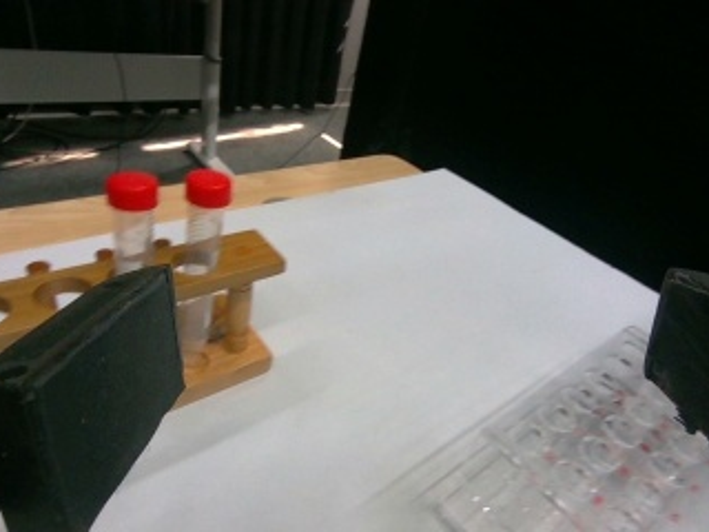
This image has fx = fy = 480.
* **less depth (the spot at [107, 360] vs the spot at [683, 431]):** the spot at [107, 360]
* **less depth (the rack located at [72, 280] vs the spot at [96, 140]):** the rack located at [72, 280]
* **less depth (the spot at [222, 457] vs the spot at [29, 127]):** the spot at [222, 457]
